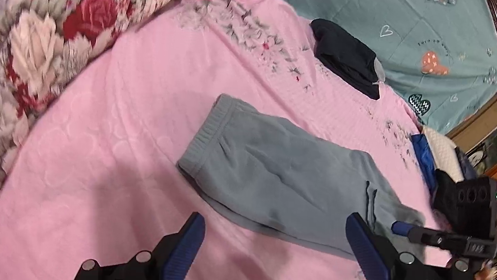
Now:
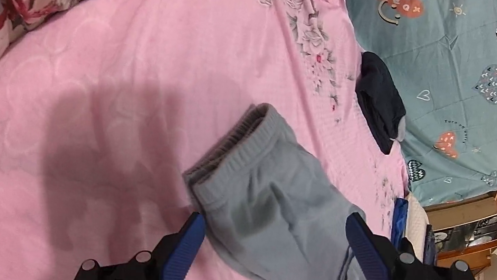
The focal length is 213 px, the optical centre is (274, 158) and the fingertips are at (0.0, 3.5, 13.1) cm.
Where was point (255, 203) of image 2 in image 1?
[238, 165]
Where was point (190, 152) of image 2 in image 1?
[176, 148]
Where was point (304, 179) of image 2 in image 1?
[278, 137]
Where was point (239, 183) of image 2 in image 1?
[214, 152]
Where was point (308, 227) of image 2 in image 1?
[305, 177]
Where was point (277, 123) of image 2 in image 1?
[230, 102]
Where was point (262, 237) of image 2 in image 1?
[253, 190]
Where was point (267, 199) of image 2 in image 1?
[248, 160]
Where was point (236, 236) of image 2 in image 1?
[229, 193]
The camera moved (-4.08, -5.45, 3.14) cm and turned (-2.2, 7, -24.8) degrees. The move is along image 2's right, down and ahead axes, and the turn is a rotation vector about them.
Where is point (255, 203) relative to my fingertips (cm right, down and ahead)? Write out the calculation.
Same point in image 1: (238, 165)
Lens distortion: small
Corrected for the turn = (238, 165) rotated by (2.2, -7, 24.8) degrees = (213, 135)
Shift in y = 135 - 203 = -68 px
Pixels from centre = 135 - 158 = -23 px
Depth = (focal length * move down - pixels from centre * move ahead) / shift = (213 * (-5.45) - (-23) * 3.14) / (-68) = (-1160.85 - (-72.22)) / (-68) = -1088.63 / (-68) = 16.0 cm
Right of the camera = (x - centre x) * depth / focal length = (255 - 274) * 16.0 / 213 = -1.4 cm
Down from the camera = (y - centre y) * depth / focal length = (203 - 158) * 16.0 / 213 = 3.4 cm
From the fingertips = (right, down, depth) - fingertips = (-1.4, 3.4, 16.0) - (0.0, 3.5, 13.1) = (-1.4, -0.1, 2.9) cm
Between the fingers? no
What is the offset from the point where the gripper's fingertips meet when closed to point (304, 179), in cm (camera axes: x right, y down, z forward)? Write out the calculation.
Same point in image 1: (278, 137)
Lens distortion: small
Corrected for the turn = (278, 137) rotated by (2.2, -7, 24.8) degrees = (263, 127)
Shift in y = 127 - 179 = -52 px
Pixels from centre = 127 - 158 = -31 px
Depth = (focal length * move down - pixels from centre * move ahead) / shift = (213 * (-5.45) - (-31) * 3.14) / (-52) = (-1160.85 - (-97.34)) / (-52) = -1063.51 / (-52) = 20.5 cm
Right of the camera ≈ 3.0 cm
Down from the camera ≈ 2.1 cm
From the fingertips = (right, down, depth) - fingertips = (3.0, 2.1, 20.5) - (0.0, 3.5, 13.1) = (3.0, -1.4, 7.4) cm
Between the fingers? no
